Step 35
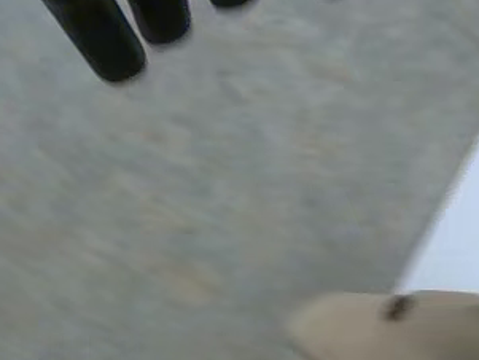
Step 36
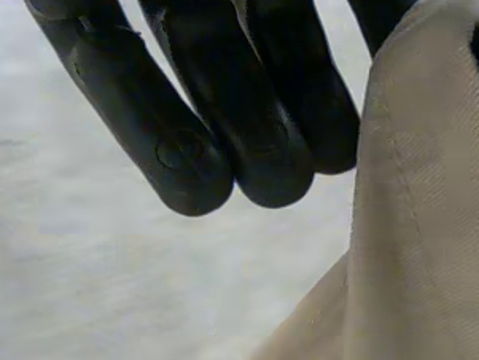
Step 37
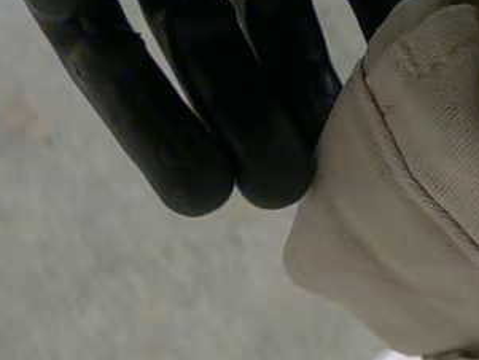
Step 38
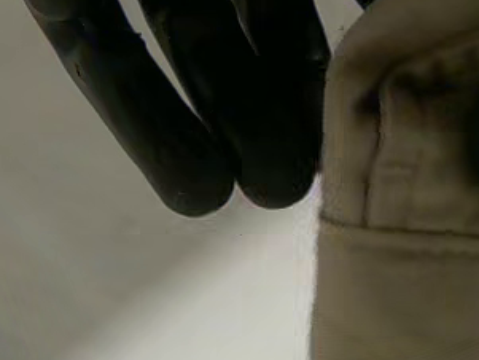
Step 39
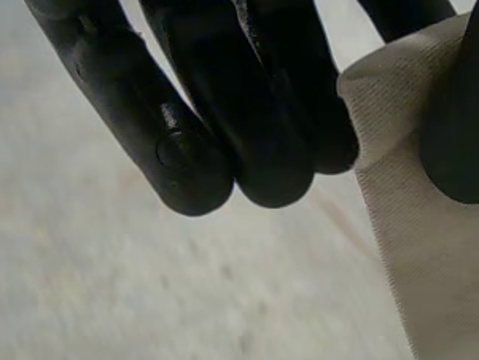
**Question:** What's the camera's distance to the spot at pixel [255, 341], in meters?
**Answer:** 0.656

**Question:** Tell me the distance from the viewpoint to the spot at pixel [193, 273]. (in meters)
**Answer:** 0.719

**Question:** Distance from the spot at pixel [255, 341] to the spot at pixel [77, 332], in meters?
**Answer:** 0.201

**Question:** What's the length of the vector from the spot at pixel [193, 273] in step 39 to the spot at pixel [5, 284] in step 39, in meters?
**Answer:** 0.224

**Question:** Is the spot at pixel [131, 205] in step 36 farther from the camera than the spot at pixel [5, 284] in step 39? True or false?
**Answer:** False.

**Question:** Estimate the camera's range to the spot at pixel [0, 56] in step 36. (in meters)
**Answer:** 0.643

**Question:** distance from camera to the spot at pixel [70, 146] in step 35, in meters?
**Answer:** 0.481

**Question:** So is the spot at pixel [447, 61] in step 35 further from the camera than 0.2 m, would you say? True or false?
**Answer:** True.

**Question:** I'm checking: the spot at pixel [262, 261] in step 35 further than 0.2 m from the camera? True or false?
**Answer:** True.

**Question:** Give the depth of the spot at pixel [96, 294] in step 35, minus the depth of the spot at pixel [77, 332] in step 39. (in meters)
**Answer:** -0.235

